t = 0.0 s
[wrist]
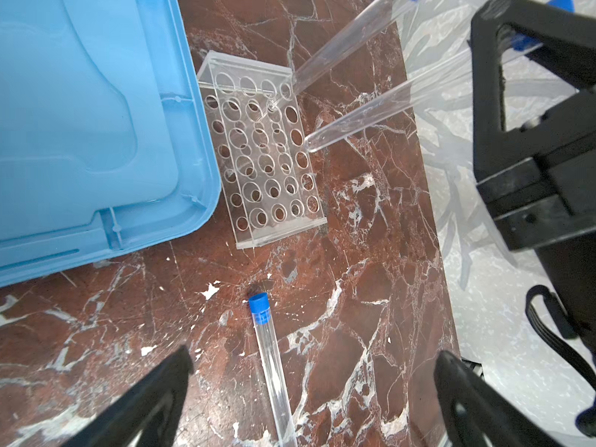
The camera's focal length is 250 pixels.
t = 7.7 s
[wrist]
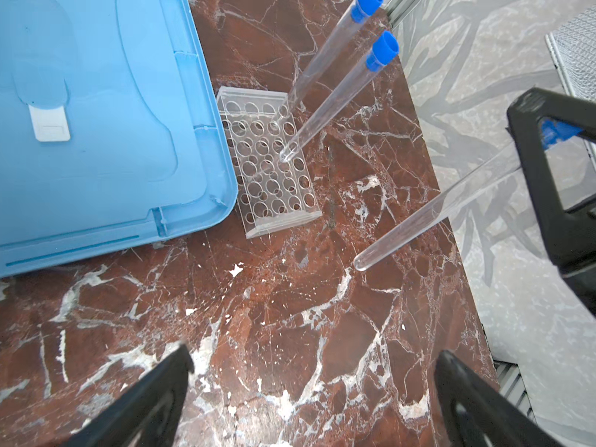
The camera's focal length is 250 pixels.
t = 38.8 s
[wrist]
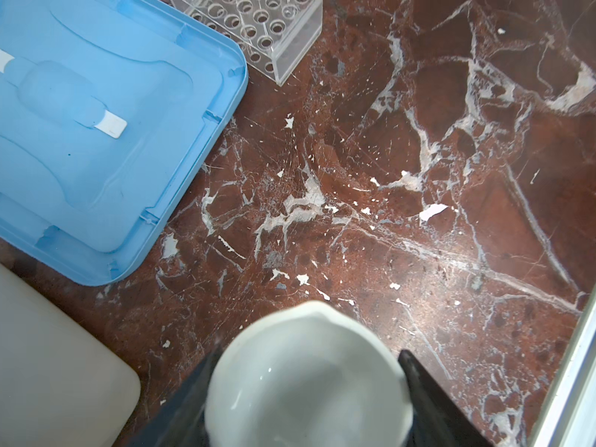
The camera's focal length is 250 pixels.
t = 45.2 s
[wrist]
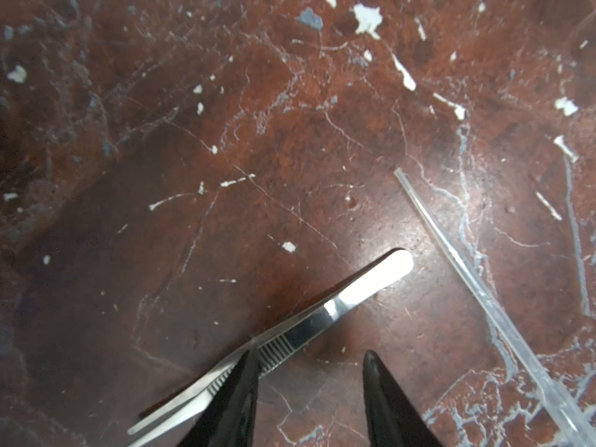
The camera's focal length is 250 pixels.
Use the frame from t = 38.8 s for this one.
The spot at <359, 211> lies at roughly 23.1 cm from the camera.
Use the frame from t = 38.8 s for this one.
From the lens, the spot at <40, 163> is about 24.7 cm away.
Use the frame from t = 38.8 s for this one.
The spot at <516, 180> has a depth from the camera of 22.8 cm.
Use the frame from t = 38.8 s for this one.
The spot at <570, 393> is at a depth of 19.7 cm.
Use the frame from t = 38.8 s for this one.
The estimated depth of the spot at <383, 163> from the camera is 23.8 cm.
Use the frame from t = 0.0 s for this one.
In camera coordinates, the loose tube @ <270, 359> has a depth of 20.9 cm.
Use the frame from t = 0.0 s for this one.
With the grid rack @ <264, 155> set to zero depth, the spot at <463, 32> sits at 19.9 cm.
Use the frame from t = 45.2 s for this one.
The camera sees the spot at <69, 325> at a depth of 11.1 cm.
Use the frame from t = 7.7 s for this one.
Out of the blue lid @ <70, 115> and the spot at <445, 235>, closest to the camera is the blue lid @ <70, 115>.
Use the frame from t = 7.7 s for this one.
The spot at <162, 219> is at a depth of 21.5 cm.
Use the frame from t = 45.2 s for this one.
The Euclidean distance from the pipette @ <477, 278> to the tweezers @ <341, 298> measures 5.8 cm.
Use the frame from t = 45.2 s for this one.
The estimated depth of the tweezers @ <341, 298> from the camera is 10.4 cm.
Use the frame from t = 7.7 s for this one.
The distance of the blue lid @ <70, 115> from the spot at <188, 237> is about 12.2 cm.
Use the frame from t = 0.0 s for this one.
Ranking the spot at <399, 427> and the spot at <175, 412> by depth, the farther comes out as the spot at <399, 427>.
